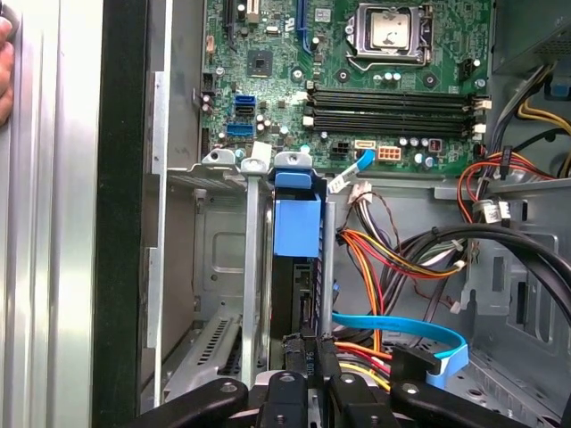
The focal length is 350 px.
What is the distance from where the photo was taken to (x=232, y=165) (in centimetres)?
16.6

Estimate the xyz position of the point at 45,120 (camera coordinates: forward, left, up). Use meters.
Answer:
(0.321, 0.221, 0.090)

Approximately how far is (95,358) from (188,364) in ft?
0.244

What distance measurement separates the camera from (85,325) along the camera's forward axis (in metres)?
0.326

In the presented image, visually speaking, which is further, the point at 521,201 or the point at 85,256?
the point at 85,256

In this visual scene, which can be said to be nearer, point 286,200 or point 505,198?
point 286,200

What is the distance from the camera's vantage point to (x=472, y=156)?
1.013 feet

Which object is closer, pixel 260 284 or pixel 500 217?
pixel 260 284

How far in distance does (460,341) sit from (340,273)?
0.171 metres

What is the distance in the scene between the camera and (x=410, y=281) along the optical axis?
1.063ft

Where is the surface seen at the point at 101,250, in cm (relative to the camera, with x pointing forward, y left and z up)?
(14.9, 7.8, -1.3)

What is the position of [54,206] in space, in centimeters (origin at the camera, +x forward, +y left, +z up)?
(32.3, 21.3, 1.1)

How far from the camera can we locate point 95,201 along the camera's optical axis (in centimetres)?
15.0

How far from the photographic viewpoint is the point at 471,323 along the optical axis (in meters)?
0.321

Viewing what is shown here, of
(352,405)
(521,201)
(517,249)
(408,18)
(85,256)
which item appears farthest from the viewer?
(85,256)

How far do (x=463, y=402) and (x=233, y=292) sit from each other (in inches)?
9.58

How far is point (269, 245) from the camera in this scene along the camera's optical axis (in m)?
0.173

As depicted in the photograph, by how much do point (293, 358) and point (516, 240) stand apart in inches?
6.82

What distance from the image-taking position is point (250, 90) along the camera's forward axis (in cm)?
30.6

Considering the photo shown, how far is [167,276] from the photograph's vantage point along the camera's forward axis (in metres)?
0.241

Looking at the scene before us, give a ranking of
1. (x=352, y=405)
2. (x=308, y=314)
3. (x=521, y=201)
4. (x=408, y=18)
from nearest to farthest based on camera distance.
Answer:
(x=352, y=405)
(x=308, y=314)
(x=521, y=201)
(x=408, y=18)

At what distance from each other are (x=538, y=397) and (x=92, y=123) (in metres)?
0.411
